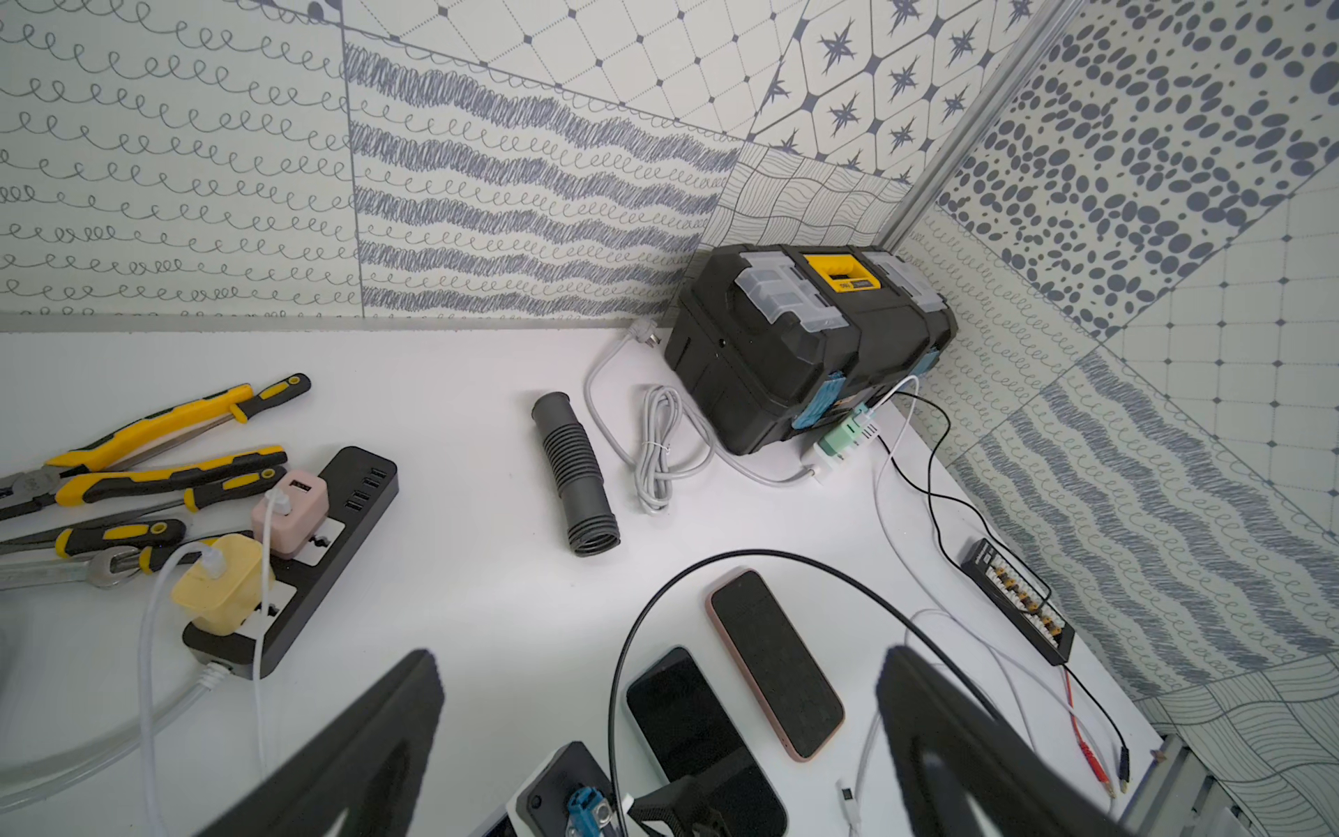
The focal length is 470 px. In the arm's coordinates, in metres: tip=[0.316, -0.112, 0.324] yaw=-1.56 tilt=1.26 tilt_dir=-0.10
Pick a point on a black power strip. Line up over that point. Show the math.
Black power strip: at (341, 506)
Spot straight below the gripper: (535, 791)
Offset right in the image ~ -0.163 m
Offset up in the image ~ 0.177 m
Image right, in the arm's axes = (cos(yaw), sin(yaw)) = (cos(-1.56), sin(-1.56)) = (0.011, -1.000)
Image up, in the arm's axes = (-sin(yaw), cos(yaw)) = (1.000, 0.011)
Move = offset right * image right + offset up * image up = -0.163 * (0.011, -1.000) + 0.177 * (1.000, 0.011) = (0.175, 0.165) m
Goal = tip + move = (0.316, -0.112) + (0.175, 0.165) = (0.491, 0.053) m
Distance to move = sqrt(0.175**2 + 0.165**2) = 0.241 m
Already lined up (within 0.02 m)? 0.241 >= 0.02, so no
